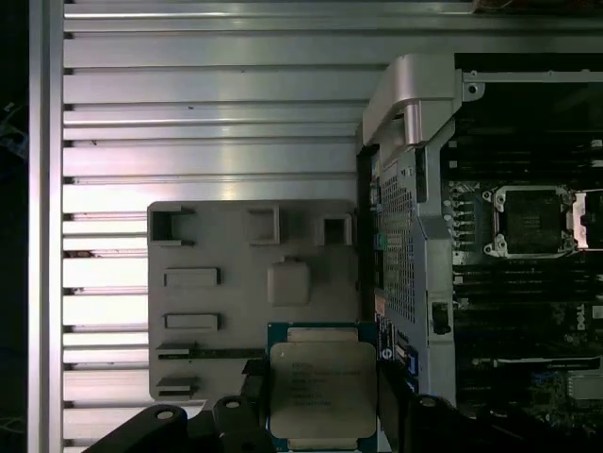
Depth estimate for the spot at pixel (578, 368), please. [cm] 31.6 cm
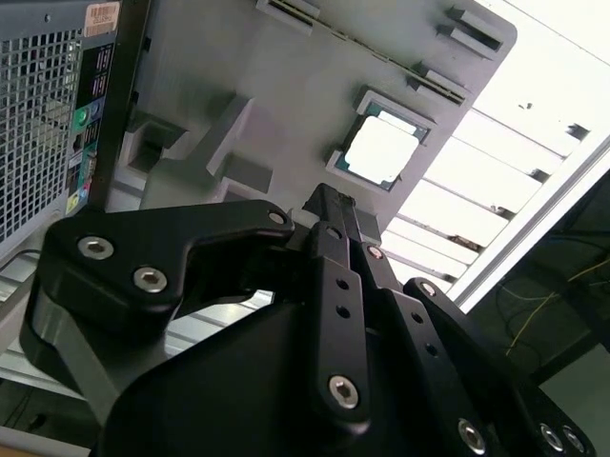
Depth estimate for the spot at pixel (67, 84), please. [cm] 20.6 cm
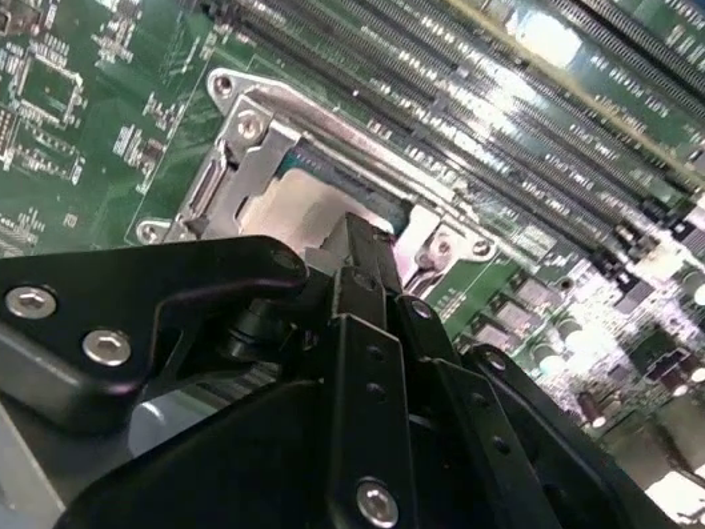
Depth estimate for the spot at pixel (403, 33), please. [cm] 14.5 cm
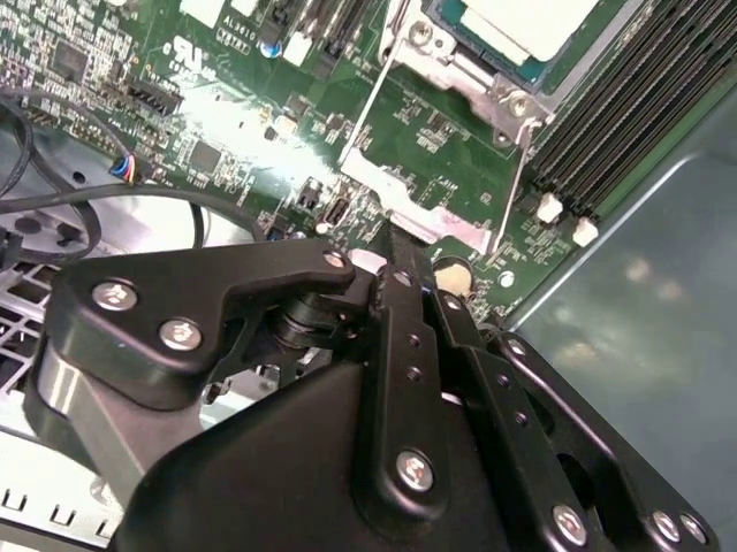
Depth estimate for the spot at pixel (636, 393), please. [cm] 19.6 cm
